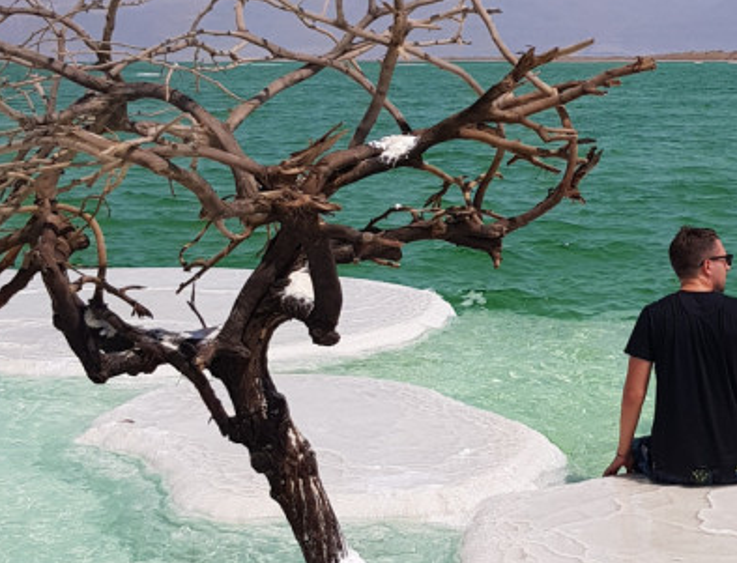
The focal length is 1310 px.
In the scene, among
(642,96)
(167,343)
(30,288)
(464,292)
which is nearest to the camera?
(167,343)

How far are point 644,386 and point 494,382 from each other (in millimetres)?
3862

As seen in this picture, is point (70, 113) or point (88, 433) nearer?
point (70, 113)

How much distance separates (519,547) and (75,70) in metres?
2.77

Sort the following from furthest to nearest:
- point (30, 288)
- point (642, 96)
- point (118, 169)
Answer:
point (642, 96) > point (30, 288) > point (118, 169)

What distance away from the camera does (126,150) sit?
2.57m

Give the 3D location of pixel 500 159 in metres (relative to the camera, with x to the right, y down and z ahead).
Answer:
(0.31, -0.29, 3.05)

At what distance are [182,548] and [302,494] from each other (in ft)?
7.71

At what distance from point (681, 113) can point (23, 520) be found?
4871 cm

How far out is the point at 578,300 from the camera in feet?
44.3

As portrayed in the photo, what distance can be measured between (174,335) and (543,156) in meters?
1.13

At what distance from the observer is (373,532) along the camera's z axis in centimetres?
584

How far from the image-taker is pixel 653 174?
28.0m

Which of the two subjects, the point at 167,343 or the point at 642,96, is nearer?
the point at 167,343

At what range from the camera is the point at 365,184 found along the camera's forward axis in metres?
28.3

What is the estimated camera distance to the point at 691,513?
205 inches

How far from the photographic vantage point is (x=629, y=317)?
12.3 meters

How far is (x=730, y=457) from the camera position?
5413 millimetres

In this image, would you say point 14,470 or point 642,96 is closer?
point 14,470

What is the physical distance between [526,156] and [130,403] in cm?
532

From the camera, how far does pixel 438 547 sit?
562 centimetres

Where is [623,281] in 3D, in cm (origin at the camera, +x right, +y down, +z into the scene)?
(296, 0, 1500)

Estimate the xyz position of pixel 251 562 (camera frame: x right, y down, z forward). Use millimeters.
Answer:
(-483, 1172, 5577)
